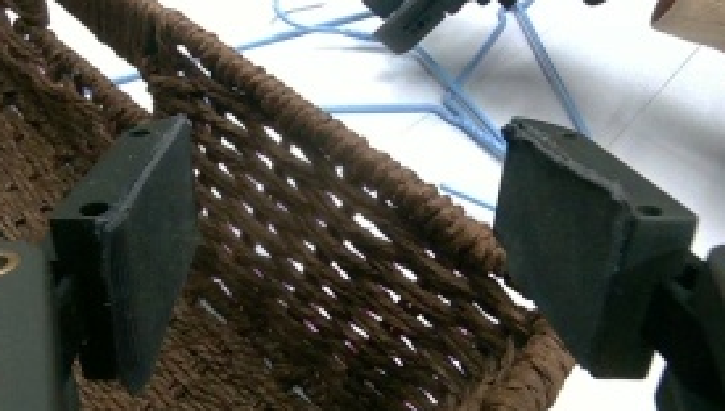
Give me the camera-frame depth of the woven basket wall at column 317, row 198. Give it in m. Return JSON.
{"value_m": 0.164}
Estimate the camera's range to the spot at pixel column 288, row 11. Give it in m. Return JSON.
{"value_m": 0.396}
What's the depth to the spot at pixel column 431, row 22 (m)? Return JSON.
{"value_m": 0.355}
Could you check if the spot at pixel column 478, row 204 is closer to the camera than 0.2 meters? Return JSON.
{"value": false}
